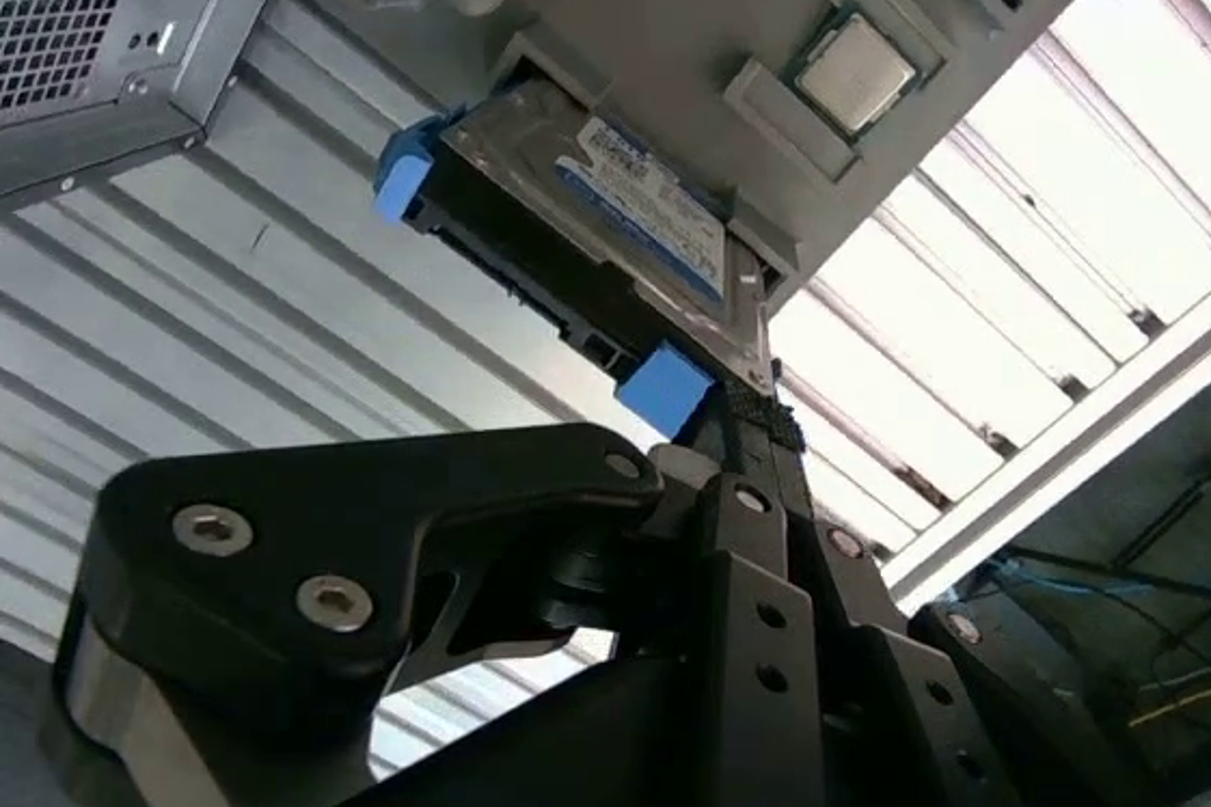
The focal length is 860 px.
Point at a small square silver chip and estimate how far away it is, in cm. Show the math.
Location: (858, 70)
Opposite edges: (821, 43), (886, 108)
Size in pixels = sqrt((886 - 821)^2 + (108 - 43)^2) = 92 px
Real size ≈ 3.3 cm
Depth = focal length * real size / size in pixels = 860 * 3.3 / 92 = 30.8 cm
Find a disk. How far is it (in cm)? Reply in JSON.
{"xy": [573, 188], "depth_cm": 22.2}
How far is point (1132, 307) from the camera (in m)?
0.364
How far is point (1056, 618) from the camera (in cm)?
145.9
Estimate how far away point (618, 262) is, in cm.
20.7
